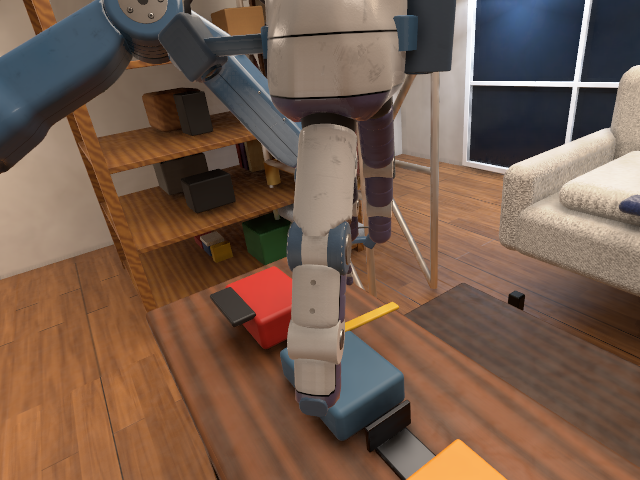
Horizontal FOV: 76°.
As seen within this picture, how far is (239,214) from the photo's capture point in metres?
2.317

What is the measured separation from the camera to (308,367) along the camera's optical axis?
15.0cm

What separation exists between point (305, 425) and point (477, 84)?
12.592ft

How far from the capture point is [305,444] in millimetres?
606

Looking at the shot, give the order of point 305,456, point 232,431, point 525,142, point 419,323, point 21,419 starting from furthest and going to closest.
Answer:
point 525,142, point 21,419, point 419,323, point 232,431, point 305,456

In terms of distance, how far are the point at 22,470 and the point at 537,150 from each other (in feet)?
12.916

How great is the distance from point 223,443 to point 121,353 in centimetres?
181.0

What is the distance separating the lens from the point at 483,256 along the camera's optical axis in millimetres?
2624

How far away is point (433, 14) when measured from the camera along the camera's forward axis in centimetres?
15.7

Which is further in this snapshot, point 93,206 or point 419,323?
point 93,206

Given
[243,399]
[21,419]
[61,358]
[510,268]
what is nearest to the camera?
[243,399]

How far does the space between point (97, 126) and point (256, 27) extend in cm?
170.0

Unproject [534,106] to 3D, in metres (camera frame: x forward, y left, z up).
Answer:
(3.404, -1.780, 1.108)

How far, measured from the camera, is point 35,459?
1.629 meters

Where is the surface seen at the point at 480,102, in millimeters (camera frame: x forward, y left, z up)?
(3812, -1492, 1278)

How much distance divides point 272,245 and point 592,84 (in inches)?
101.58

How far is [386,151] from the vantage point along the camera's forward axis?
0.231 metres

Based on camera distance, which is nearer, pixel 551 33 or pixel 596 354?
pixel 596 354

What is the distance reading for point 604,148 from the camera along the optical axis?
202.3 centimetres

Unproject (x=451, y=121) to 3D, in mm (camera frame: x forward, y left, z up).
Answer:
(4241, -1360, 1225)

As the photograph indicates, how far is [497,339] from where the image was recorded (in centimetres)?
129.2

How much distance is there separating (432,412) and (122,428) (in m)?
1.567

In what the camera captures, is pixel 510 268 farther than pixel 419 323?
Yes
